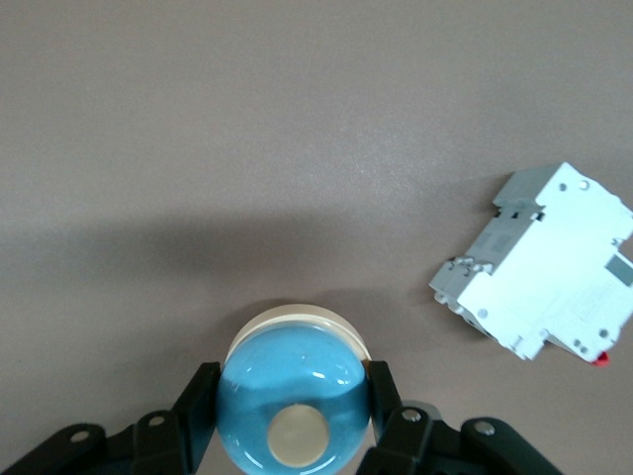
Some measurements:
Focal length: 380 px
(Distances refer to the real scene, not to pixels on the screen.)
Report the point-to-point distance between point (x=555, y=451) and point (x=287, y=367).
That's roughly 169 mm.
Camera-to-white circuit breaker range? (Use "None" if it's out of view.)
Looks like 157 mm.
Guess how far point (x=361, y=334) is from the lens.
Roughly 190 mm from the viewpoint.
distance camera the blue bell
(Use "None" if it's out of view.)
Roughly 126 mm.
